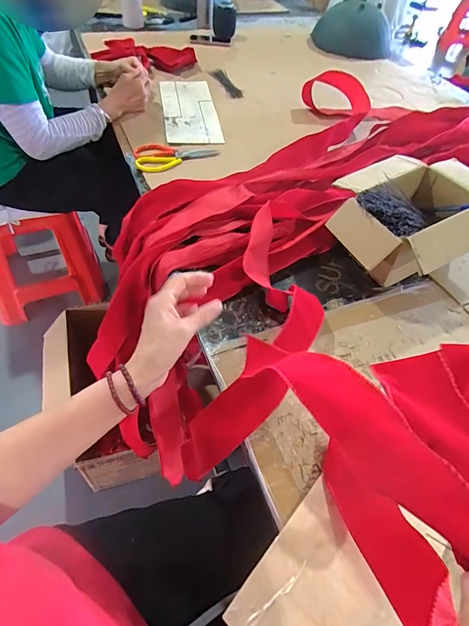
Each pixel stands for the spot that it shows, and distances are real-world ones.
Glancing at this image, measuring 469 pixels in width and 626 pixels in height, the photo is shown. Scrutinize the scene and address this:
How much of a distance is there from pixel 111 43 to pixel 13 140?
2.172ft

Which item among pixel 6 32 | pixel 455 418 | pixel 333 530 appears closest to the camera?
pixel 455 418

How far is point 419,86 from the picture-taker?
4.251ft

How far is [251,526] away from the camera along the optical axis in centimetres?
53.5

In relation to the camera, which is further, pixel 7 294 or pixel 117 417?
pixel 7 294

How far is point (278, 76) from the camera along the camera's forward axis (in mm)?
1277

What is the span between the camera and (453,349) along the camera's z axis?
13.63 inches

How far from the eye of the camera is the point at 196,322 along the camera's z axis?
429 mm

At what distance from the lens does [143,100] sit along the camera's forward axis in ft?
3.210

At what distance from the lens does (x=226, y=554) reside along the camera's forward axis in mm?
521

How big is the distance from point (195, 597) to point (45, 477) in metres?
0.255

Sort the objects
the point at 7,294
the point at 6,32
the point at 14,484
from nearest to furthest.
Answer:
the point at 14,484 < the point at 6,32 < the point at 7,294

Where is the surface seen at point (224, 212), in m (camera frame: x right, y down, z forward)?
(-0.020, -0.193, 0.714)

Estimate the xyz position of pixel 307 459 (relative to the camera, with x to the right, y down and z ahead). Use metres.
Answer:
(0.092, 0.183, 0.498)

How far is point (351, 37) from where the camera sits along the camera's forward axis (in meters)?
1.388

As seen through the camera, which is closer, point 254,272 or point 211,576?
point 211,576

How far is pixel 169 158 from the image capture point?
0.866 meters

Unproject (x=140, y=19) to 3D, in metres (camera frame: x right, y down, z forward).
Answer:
(-0.413, -1.286, 1.572)

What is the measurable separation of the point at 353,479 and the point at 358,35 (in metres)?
1.578

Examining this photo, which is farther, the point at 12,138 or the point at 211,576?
the point at 12,138

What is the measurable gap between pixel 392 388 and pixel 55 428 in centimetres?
32.4

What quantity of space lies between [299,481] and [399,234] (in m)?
0.393

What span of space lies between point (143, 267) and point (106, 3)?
1.616 metres
